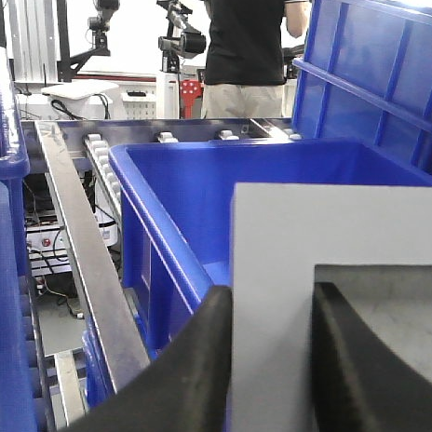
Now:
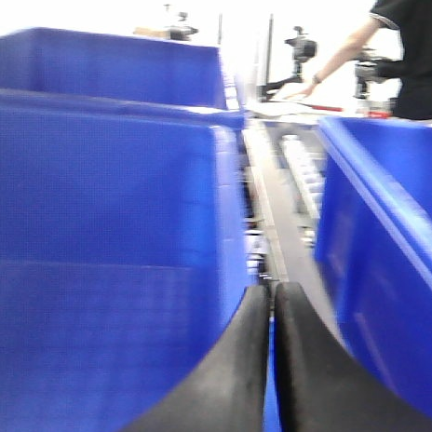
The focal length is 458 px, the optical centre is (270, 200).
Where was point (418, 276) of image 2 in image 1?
hidden
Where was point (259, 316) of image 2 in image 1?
on the gripper
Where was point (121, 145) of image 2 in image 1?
out of view
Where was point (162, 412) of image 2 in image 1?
on the gripper
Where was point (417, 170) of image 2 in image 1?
[214, 184]
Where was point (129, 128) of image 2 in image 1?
out of view
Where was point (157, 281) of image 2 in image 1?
out of view
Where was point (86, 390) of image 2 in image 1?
out of view
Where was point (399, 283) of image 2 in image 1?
hidden
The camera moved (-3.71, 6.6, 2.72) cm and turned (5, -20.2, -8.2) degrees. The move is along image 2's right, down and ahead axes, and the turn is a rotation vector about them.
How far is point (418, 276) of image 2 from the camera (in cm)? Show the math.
Match in image 1: hidden, so can't triangulate
Depth by eye ≈ 27.6 cm
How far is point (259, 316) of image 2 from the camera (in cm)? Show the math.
Match in image 1: it moves with the camera, so can't triangulate
Depth by eye ≈ 9.8 cm
